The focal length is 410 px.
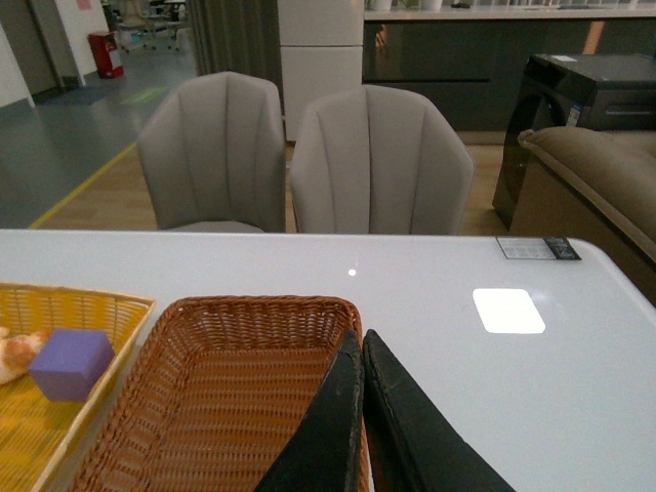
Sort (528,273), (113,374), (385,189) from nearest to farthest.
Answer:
(113,374) < (528,273) < (385,189)

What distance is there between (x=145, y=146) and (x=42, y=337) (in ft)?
2.612

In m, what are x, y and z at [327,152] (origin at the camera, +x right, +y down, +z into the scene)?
(-0.002, -0.244, 1.009)

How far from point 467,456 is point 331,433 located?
0.021 metres

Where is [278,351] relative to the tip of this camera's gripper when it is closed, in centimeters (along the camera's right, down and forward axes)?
(-7.1, 10.4, 41.6)

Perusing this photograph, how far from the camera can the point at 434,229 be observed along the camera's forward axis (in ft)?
3.524

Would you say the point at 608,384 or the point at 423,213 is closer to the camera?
the point at 608,384

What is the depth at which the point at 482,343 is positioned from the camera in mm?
570

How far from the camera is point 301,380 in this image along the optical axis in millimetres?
478

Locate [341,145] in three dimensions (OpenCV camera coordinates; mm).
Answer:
(33, -261, 1007)

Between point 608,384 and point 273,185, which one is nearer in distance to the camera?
point 608,384

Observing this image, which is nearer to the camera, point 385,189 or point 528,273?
point 528,273

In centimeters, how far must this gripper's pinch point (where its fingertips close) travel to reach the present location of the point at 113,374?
43.9

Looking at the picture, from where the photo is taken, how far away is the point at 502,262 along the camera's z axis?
0.736 m

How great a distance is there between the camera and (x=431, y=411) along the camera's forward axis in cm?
7.2

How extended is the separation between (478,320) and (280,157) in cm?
71.5

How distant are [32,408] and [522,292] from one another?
2.290ft

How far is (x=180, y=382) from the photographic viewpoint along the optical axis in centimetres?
47.0

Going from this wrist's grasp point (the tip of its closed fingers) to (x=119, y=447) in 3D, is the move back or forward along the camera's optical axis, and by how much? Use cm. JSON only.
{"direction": "forward", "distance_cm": 27.7}

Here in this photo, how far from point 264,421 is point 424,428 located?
40.8 centimetres

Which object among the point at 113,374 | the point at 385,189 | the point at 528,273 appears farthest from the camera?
the point at 385,189

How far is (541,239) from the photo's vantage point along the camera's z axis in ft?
2.604

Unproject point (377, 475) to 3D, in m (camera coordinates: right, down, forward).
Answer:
(0.010, 0.044, 0.079)

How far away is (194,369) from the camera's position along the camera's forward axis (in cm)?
49.0

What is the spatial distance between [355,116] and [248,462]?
817mm

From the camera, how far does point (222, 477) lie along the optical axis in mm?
388

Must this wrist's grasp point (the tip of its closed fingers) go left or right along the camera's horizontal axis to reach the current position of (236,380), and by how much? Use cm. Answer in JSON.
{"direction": "left", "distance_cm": 11.5}
